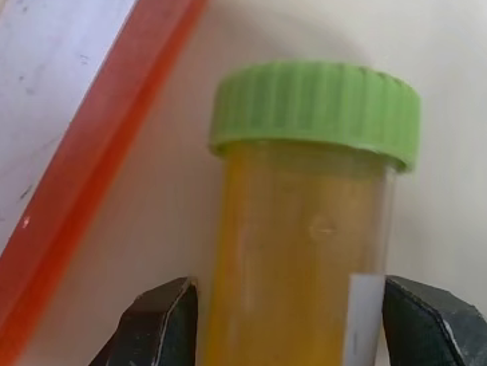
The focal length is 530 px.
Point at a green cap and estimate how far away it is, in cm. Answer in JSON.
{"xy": [345, 106], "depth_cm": 8.2}
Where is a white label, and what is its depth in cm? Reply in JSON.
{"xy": [70, 6], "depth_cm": 7.8}
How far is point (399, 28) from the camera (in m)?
0.11
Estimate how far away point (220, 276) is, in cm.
9.2
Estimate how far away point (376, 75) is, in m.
0.08
